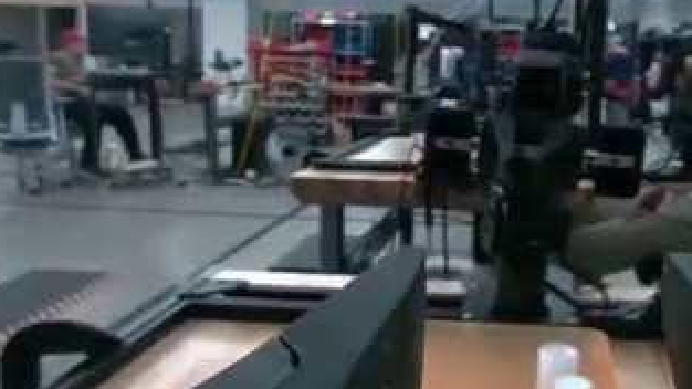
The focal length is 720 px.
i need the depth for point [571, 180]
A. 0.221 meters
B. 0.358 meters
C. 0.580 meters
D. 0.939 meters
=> C
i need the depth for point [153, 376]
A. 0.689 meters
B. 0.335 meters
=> A
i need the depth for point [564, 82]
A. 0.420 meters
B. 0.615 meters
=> B
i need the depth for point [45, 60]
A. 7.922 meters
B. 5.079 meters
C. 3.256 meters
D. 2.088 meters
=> B
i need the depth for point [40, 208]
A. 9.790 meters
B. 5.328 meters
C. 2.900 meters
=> B
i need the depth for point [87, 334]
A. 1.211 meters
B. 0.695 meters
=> B
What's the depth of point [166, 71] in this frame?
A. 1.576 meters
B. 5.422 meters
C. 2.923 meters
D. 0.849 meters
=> B
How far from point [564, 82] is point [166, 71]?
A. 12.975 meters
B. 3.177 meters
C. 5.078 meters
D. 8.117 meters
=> C
